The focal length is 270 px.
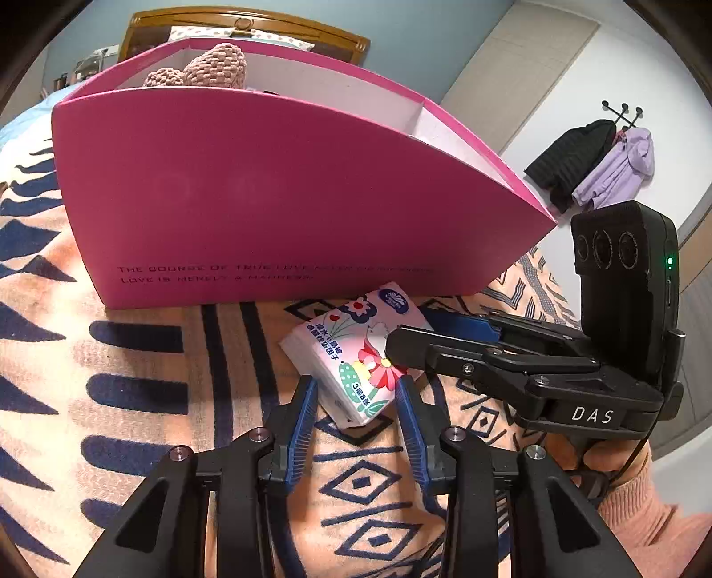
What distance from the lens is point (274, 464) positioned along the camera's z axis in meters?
0.07

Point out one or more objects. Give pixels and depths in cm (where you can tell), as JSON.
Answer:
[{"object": "blanket", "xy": [134, 400], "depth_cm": 8.5}, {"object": "knitted pink soft toy", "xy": [218, 67]}, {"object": "large pink box", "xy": [267, 200], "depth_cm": 8.7}]

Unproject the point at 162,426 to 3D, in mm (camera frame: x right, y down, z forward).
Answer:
(-83, 48, 87)

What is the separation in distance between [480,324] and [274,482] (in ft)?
0.45

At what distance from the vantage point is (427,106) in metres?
0.26

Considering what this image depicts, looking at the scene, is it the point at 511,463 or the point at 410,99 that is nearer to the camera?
the point at 511,463

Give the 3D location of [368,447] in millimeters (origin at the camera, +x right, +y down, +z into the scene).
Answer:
(6, 67, 126)

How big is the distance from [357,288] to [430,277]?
0.05 m

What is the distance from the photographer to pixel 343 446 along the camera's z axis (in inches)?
4.76

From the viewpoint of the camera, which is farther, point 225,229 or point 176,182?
point 225,229

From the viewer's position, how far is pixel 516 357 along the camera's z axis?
9.7cm

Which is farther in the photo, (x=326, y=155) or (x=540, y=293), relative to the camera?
(x=540, y=293)

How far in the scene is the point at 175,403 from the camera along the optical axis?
96mm

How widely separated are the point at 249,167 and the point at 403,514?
16.1 centimetres

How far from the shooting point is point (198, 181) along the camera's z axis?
0.07 meters

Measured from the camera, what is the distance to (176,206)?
7.2 centimetres

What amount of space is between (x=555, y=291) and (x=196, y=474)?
52.2 centimetres

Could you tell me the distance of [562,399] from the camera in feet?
0.25
